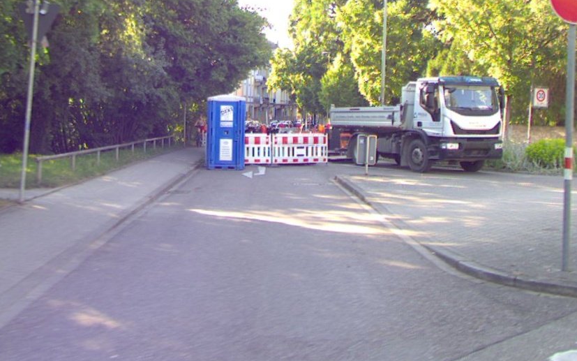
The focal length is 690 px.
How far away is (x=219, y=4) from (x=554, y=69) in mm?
16403

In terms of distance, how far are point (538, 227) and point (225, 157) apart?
43.7 feet

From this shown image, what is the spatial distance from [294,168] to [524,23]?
56.7 ft

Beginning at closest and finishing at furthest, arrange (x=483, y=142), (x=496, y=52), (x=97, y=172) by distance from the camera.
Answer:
(x=97, y=172) → (x=483, y=142) → (x=496, y=52)

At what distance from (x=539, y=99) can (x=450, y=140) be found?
49.1ft

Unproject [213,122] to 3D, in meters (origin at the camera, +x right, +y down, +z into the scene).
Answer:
(-2.37, -1.74, 21.69)

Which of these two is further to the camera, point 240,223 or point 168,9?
point 168,9

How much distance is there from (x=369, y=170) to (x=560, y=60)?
17.0 m

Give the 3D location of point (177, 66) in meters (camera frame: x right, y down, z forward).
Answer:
(-4.93, -4.86, 30.25)

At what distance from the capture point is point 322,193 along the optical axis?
1444 cm

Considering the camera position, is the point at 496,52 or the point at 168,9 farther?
the point at 496,52

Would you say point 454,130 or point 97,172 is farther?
point 454,130

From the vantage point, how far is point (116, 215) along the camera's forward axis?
10.1 m

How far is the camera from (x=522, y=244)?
8.32 metres

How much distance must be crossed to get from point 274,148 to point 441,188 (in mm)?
9928

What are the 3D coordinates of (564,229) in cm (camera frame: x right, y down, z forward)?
(337, 55, 946)

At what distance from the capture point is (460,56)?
44.2 metres

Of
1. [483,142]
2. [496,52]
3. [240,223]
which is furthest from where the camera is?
[496,52]

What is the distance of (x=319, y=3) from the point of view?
2171 inches

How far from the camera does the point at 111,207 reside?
1098 centimetres

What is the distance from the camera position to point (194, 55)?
29891mm

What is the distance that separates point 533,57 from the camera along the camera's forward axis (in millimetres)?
34357

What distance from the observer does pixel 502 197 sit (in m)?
13.3
